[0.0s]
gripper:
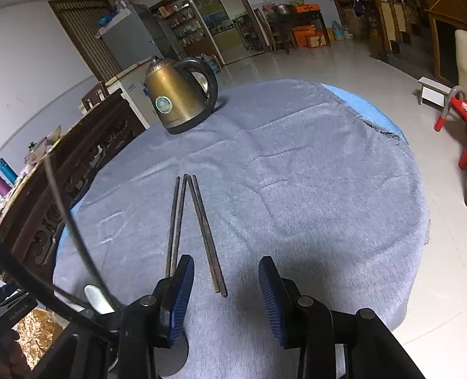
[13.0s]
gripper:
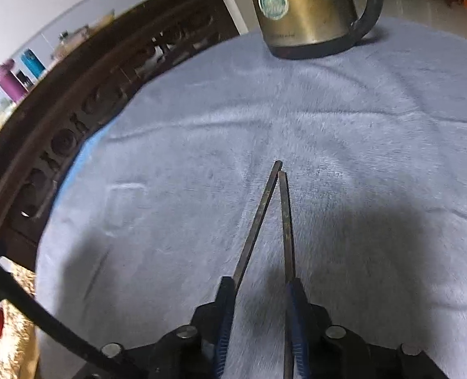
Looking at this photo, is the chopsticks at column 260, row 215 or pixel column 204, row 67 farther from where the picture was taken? Probably pixel column 204, row 67.
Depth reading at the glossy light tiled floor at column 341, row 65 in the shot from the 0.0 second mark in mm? Somewhere near 2128 mm.
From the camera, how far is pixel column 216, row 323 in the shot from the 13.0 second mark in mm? Maybe 82 mm.
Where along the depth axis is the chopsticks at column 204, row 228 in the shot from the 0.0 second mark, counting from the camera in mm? The chopsticks at column 204, row 228 in the shot from the 0.0 second mark sits about 301 mm away.
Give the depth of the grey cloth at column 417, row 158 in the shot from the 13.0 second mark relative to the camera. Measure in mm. Looks like 169 mm.
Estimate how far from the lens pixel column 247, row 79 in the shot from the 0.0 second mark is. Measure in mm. Maybe 2713 mm.
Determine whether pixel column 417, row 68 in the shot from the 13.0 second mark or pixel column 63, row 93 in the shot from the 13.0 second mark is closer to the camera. Pixel column 417, row 68 in the shot from the 13.0 second mark is closest.
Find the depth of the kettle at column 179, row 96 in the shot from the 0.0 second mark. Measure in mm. It's about 519 mm away.
